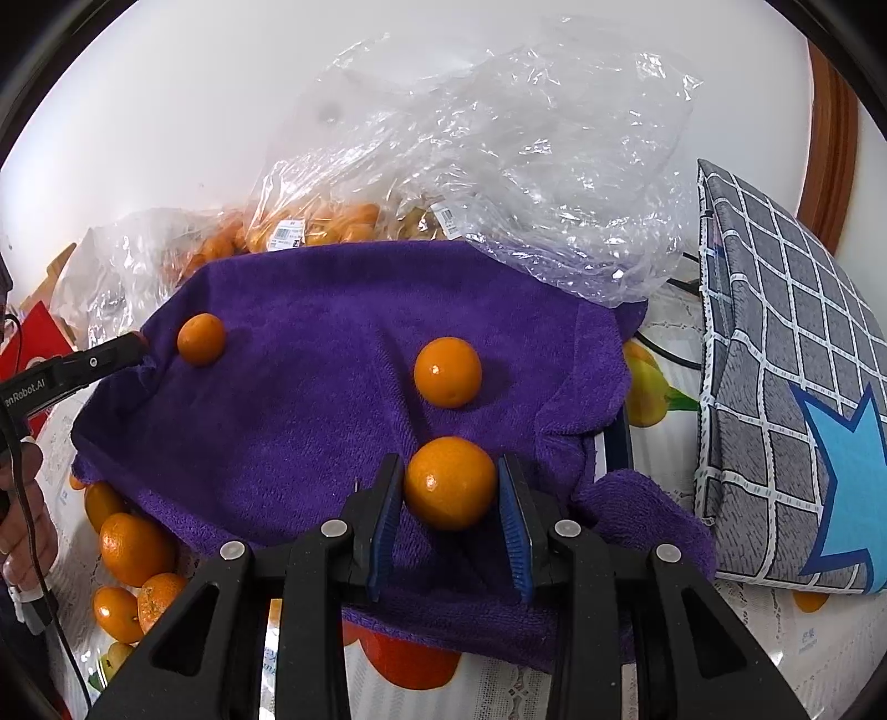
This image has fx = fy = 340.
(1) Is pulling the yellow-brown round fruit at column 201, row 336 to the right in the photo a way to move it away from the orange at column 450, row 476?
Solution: no
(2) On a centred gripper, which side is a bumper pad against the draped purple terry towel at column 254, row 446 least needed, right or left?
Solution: right
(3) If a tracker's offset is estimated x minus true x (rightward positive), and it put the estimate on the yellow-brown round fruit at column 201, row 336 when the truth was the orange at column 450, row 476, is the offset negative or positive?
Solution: negative
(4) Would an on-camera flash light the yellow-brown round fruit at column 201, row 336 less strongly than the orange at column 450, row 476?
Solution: yes
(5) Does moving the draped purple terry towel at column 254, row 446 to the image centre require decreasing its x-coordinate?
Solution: no
